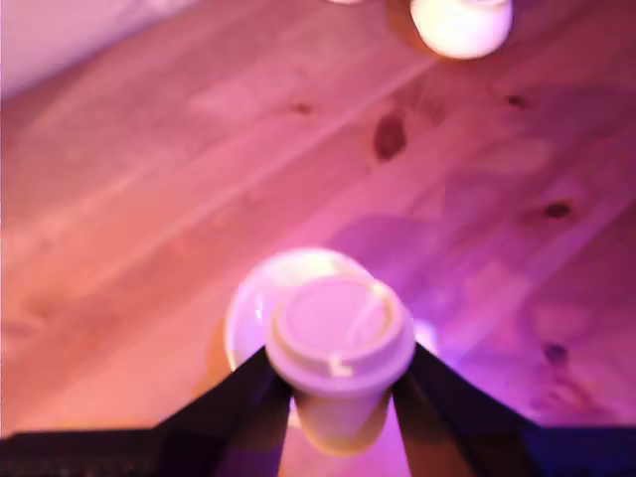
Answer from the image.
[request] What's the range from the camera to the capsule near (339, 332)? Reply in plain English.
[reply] 95 mm from the camera.
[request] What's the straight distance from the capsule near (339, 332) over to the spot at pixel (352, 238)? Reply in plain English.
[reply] Close to 230 mm.
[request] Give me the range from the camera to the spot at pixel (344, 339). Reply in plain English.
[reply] I'd say 93 mm.
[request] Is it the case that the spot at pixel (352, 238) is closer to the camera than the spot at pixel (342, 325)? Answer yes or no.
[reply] No
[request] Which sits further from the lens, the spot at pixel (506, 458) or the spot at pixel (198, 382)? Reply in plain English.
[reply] The spot at pixel (198, 382) is the more distant one.
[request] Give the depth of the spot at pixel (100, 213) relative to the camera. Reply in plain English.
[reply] Approximately 326 mm.
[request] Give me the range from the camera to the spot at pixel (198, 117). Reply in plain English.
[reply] 361 mm, roughly.
